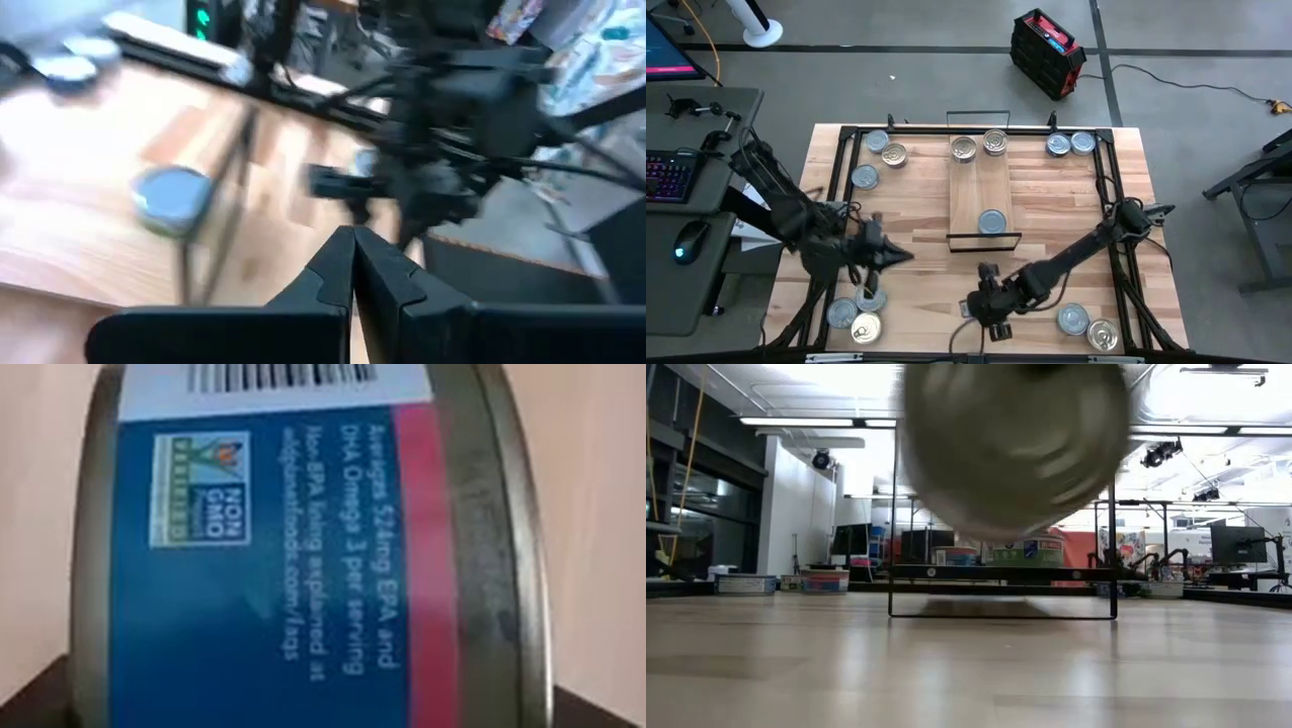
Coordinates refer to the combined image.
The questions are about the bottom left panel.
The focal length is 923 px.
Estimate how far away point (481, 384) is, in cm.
9.4
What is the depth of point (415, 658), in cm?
8.5
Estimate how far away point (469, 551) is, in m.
0.086
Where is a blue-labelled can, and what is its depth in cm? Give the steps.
Position in the image: (300, 653)
Edge pixels: (78, 681), (543, 647)
Apparent span = sqrt((543 - 78)^2 + (681 - 647)^2) = 466 px
Physical span ≈ 4.3 cm
Depth = focal length * physical span / apparent span = 923 * 4.3 / 466 = 8.5 cm
